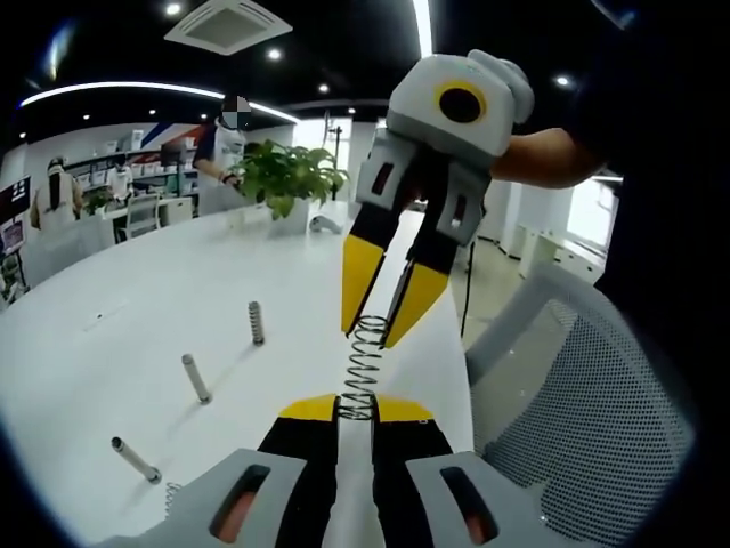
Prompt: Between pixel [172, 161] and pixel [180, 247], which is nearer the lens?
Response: pixel [180, 247]

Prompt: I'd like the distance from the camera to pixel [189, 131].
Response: 129.2 inches

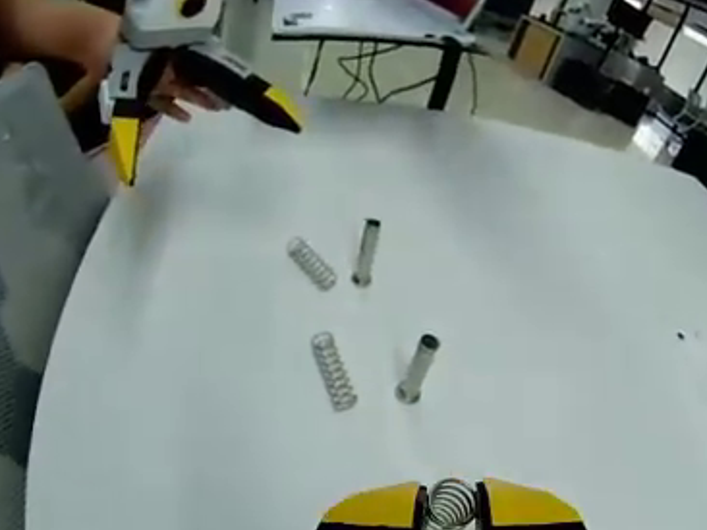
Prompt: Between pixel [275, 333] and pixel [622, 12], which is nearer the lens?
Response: pixel [275, 333]

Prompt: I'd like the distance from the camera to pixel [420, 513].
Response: 3.3 inches

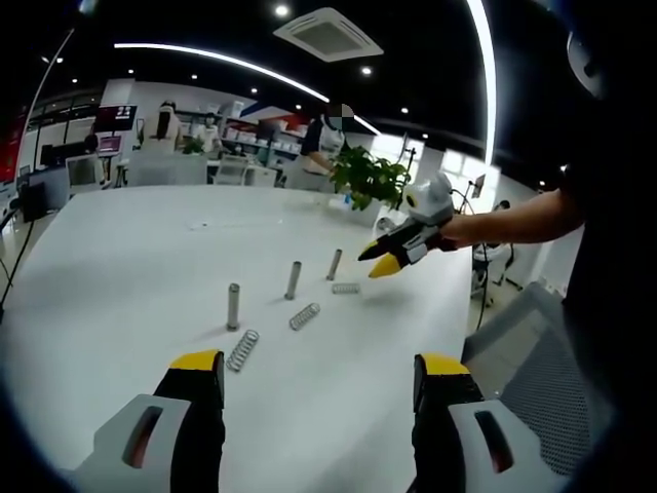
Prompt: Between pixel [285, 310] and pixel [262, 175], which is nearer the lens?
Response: pixel [285, 310]

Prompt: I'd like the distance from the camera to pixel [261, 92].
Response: 154.7 inches

